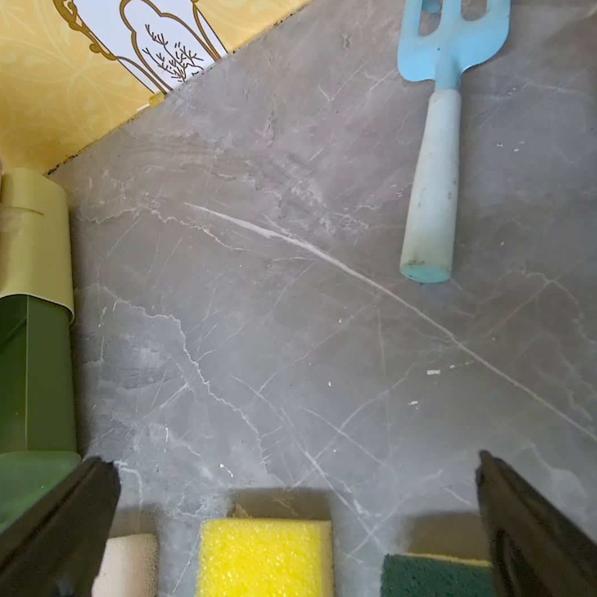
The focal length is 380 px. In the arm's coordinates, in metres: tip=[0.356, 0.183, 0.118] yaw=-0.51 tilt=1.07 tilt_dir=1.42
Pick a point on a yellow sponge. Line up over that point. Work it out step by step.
Yellow sponge: at (263, 558)
Going straight down, the gripper lands at: (417, 482)
Gap right in the image: about -0.075 m
Gap up in the image: about -0.030 m
Image right, in the arm's axes = (cos(yaw), sin(yaw)) = (cos(-0.51), sin(-0.51)) = (0.873, -0.488)
Image up, in the arm's axes = (-sin(yaw), cos(yaw)) = (0.488, 0.873)
Move = gap right * image right + gap up * image up = -0.075 * (0.873, -0.488) + (-0.030) * (0.488, 0.873) = (-0.080, 0.010) m
Goal = tip + move = (0.356, 0.183) + (-0.080, 0.010) = (0.276, 0.193) m
Distance to move = sqrt((-0.080)^2 + 0.010^2) = 0.081 m
Lined up already (within 0.02 m)? 0.081 >= 0.02, so no
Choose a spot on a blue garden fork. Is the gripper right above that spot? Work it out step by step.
Blue garden fork: at (436, 55)
Going straight down, the gripper lands at: (417, 482)
Gap right in the image: about 0.054 m
Gap up in the image: about 0.212 m
Image right, in the arm's axes = (cos(yaw), sin(yaw)) = (cos(-0.51), sin(-0.51)) = (0.873, -0.488)
Image up, in the arm's axes = (-sin(yaw), cos(yaw)) = (0.488, 0.873)
Move = gap right * image right + gap up * image up = 0.054 * (0.873, -0.488) + 0.212 * (0.488, 0.873) = (0.151, 0.159) m
Goal = tip + move = (0.356, 0.183) + (0.151, 0.159) = (0.507, 0.342) m
Distance to move = sqrt(0.151^2 + 0.159^2) = 0.219 m
Lined up (within 0.02 m)? 0.219 >= 0.02, so no
